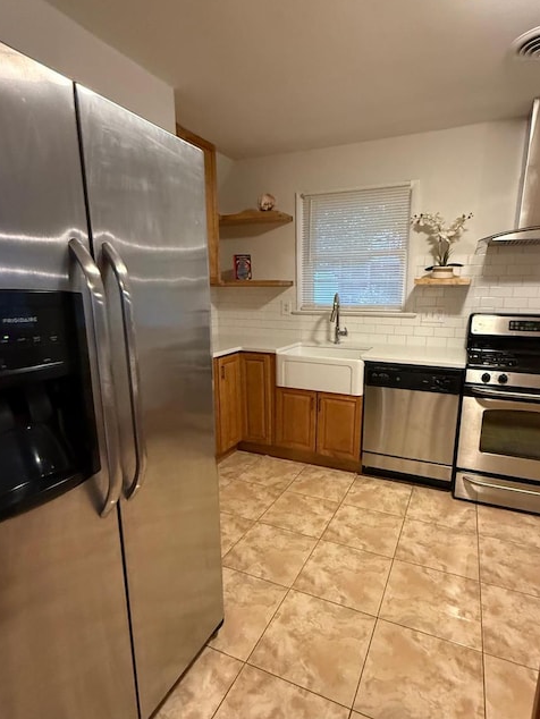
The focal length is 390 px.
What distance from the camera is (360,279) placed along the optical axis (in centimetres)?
334

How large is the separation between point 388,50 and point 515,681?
281 centimetres

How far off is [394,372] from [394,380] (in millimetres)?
58

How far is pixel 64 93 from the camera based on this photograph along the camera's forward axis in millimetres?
899

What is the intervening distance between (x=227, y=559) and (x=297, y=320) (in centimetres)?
216

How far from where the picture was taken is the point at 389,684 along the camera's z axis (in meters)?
1.37

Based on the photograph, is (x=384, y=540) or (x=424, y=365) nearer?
(x=384, y=540)

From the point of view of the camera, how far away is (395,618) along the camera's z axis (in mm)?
1652

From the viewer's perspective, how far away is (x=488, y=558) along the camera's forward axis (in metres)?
2.01

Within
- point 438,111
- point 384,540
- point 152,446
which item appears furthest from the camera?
point 438,111

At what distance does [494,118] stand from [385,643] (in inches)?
127

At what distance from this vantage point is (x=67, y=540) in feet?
3.10

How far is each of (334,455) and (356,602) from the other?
4.49ft

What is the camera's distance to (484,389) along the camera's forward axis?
2.44 metres

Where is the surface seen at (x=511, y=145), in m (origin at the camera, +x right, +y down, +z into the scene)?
(1.68, -1.47, 2.72)

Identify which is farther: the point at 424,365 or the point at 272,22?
the point at 424,365

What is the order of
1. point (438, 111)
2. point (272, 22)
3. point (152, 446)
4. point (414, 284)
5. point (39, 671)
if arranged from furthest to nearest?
point (414, 284) > point (438, 111) > point (272, 22) > point (152, 446) > point (39, 671)

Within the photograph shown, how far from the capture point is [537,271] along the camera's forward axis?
2729 millimetres

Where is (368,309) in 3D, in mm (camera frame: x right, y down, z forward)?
(843, -416, 3329)

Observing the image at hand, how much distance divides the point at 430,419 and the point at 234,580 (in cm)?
165

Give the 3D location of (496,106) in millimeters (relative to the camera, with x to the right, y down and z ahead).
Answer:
(1456, -1613, 2525)

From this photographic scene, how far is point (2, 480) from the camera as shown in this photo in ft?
2.70

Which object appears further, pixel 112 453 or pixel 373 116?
pixel 373 116
